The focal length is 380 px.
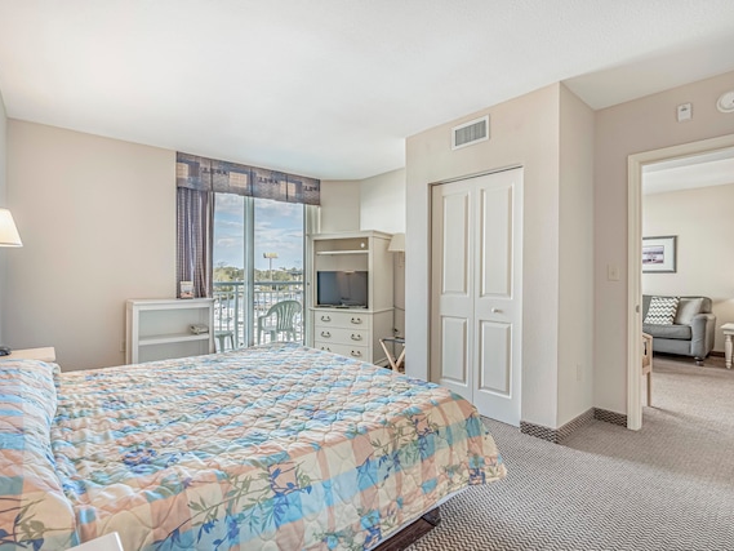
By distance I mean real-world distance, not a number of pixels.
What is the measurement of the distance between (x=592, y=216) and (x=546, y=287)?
86cm

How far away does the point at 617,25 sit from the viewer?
2.06 meters

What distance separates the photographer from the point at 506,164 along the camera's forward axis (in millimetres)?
2984

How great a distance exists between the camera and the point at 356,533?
1258 millimetres

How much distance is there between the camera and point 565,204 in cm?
279

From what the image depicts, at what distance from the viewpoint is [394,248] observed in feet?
15.7

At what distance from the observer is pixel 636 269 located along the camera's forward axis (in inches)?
116

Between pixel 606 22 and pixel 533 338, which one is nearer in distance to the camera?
pixel 606 22

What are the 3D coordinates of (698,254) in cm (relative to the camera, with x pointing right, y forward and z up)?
(491, 572, 31)

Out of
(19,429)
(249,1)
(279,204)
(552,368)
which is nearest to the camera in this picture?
(19,429)

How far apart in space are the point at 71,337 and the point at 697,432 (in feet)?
17.2

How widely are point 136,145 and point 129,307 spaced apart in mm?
1648

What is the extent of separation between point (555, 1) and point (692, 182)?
5.12m

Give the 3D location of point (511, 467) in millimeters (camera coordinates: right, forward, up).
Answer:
(890, 2369, -1185)

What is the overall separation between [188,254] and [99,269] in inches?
33.1

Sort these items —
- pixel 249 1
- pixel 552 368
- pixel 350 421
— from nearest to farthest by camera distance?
pixel 350 421
pixel 249 1
pixel 552 368

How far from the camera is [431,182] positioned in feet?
11.6

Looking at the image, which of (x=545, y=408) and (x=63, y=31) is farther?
(x=545, y=408)

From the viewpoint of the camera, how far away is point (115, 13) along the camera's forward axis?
1.94m

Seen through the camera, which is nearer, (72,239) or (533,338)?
(533,338)

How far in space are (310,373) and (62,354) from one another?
9.17ft

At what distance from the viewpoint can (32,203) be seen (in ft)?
10.9

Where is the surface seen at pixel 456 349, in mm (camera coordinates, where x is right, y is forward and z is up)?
(793, 3427, -656)
